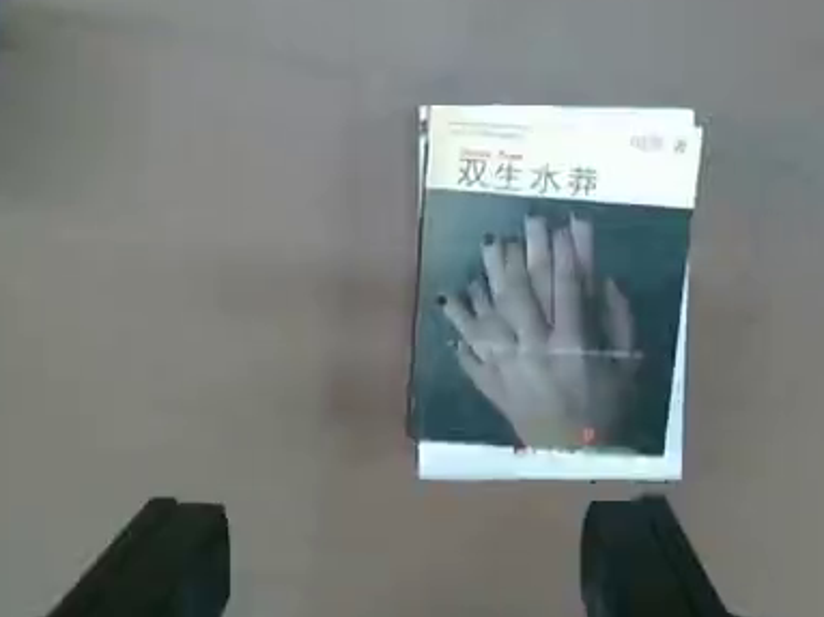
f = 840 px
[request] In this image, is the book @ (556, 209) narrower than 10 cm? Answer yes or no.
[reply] no
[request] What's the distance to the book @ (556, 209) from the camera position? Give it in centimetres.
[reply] 51.7 cm
